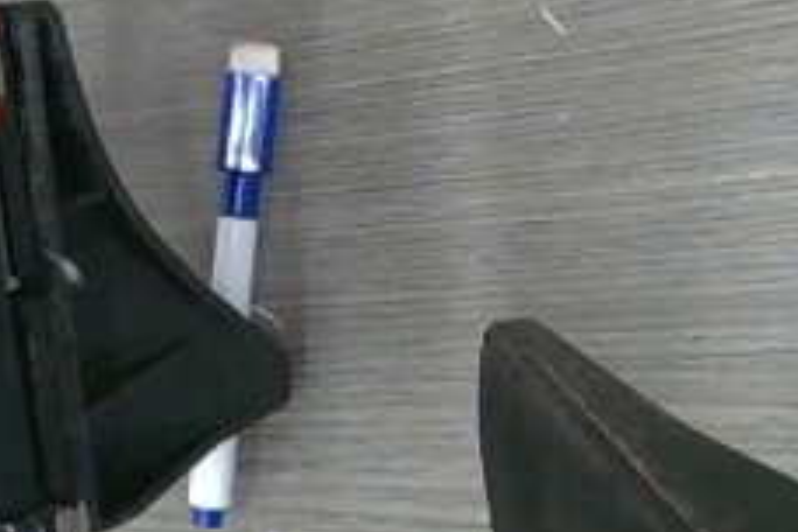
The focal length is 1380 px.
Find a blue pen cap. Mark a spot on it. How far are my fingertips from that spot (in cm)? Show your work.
Where the fingertips would meet: pixel (206, 345), depth ≈ 14.9 cm
Blue pen cap: pixel (257, 75), depth ≈ 32.1 cm
Forward = object depth - fingertip depth = 32.1 - 14.9 = 17.2 cm
Right of the fingertips ≈ 0.9 cm
Down from the fingertips ≈ -4.2 cm
Distance = sqrt(forward^2 + right^2 + down^2) = sqrt(17.2^2 + 0.9^2 + (-4.2)^2) = 17.7 cm
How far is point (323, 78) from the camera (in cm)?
33.1
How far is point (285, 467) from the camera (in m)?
0.322
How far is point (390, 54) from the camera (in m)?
0.323
